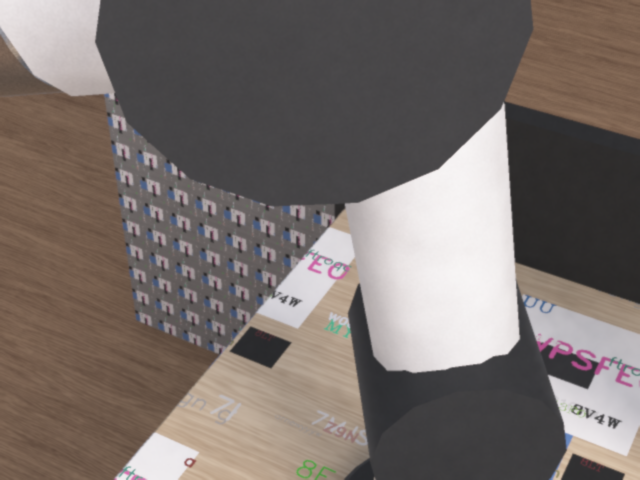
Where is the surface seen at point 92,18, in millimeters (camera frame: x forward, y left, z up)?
(264, 55, 53)

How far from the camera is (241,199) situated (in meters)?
1.623

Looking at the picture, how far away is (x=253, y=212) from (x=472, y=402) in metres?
1.154

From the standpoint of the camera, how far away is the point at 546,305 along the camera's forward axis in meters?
0.822

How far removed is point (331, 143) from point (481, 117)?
3.5 cm

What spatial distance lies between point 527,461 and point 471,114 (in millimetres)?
309

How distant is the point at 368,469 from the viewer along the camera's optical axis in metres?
0.660

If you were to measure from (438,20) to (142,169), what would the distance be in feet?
4.893

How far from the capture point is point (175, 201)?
5.573 feet

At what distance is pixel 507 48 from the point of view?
23.9 cm

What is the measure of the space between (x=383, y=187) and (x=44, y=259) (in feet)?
6.182

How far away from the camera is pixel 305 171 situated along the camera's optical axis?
0.839 ft

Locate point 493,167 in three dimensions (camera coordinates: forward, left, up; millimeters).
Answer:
(439, -69, 29)

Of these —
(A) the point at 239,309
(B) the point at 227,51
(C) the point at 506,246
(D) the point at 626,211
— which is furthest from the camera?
(A) the point at 239,309

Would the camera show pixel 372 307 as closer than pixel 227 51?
No

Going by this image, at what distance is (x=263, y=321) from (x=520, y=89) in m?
1.843

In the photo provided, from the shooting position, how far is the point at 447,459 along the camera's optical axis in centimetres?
51.5

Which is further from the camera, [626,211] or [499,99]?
[626,211]

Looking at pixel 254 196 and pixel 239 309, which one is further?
pixel 239 309

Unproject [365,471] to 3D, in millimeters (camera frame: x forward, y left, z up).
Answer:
(659, -27, -139)

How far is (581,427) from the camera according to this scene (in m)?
0.731

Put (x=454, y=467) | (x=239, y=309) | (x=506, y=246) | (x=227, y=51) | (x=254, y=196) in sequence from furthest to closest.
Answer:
(x=239, y=309), (x=454, y=467), (x=506, y=246), (x=254, y=196), (x=227, y=51)

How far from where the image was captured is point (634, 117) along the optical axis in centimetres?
244.6
